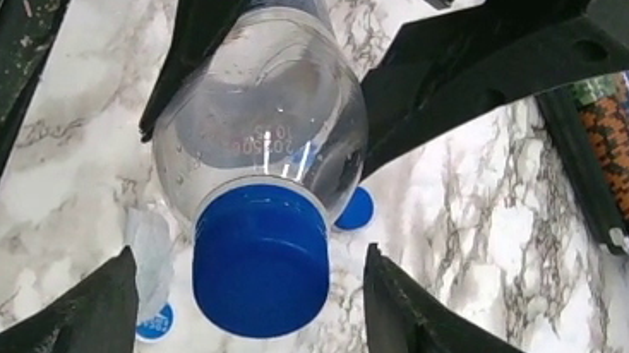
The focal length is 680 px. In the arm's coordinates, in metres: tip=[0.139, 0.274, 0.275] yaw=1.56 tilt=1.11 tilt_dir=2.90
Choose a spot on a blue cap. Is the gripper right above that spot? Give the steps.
Blue cap: pixel (259, 252)
Going straight down, the gripper lands at: (249, 272)
Error right in the picture ≈ -0.003 m
Error up in the picture ≈ 0.003 m
Picture right, in the arm's axes = (cos(yaw), sin(yaw)) = (cos(1.56), sin(1.56)) = (0.011, 1.000)
Picture up, in the arm's axes = (-sin(yaw), cos(yaw)) = (-1.000, 0.011)
Move = error right × picture right + error up × picture up = -0.003 × (0.011, 1.000) + 0.003 × (-1.000, 0.011) = (-0.003, -0.003) m
Target = tip + move = (0.139, 0.274) + (-0.003, -0.003) = (0.136, 0.271) m
Length of the move = √((-0.003)² + (-0.003)²) = 0.004 m
Lined up (within 0.02 m)? 0.004 < 0.02, so yes
